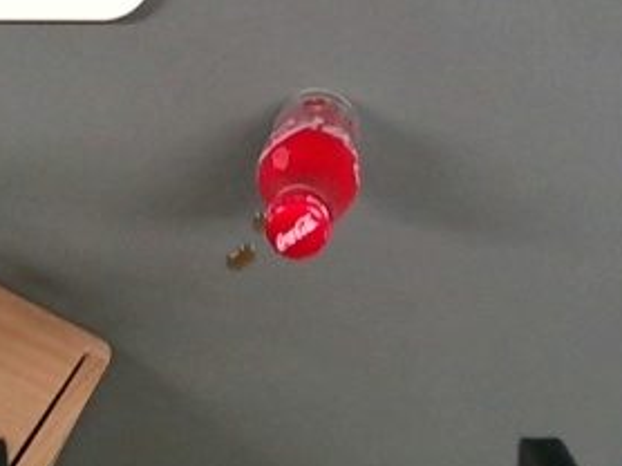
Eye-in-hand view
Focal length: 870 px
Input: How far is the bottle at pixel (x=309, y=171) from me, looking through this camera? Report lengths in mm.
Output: It's 413 mm away.
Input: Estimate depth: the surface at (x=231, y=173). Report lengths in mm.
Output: Around 551 mm.
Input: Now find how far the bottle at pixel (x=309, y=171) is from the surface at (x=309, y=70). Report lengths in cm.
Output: Somewhere around 13 cm.
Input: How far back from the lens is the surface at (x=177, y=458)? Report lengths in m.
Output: About 0.63 m from the camera.
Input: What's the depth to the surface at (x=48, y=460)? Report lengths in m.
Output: 0.47 m.
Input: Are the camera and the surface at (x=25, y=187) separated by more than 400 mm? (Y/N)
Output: Y
